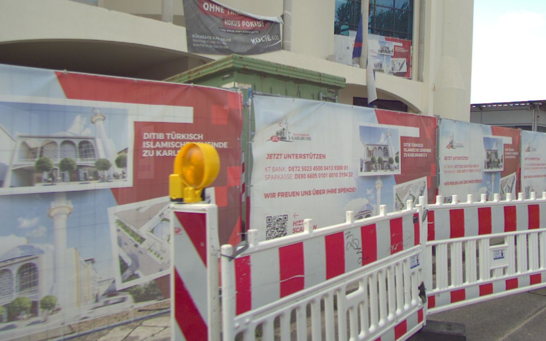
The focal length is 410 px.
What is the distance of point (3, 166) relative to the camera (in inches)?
108

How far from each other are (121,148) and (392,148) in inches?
133

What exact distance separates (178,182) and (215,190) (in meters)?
0.36

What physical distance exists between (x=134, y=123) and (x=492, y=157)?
6.38 meters

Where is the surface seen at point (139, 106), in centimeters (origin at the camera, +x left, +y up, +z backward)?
(104, 48, -325)

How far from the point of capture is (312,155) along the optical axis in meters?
4.36

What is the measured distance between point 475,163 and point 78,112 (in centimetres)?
617

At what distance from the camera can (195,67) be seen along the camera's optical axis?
6.54 m

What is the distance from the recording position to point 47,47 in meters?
12.6

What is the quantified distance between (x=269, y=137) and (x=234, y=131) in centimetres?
40

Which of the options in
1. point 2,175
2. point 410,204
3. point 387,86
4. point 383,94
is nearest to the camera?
point 2,175

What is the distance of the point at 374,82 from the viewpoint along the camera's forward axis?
1603cm

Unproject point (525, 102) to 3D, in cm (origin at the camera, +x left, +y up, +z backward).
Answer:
(-1815, 469, -2858)

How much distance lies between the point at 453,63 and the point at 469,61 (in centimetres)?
272

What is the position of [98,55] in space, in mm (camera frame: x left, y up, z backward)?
(5650, 3591, -13528)

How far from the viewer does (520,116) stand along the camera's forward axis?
1143 inches

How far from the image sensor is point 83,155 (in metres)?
3.03

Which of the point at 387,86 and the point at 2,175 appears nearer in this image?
the point at 2,175

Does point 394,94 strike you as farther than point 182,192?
Yes

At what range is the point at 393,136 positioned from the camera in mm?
5266

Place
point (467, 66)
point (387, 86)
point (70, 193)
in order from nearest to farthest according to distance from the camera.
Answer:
point (70, 193) < point (387, 86) < point (467, 66)

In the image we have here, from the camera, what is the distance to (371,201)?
16.2ft
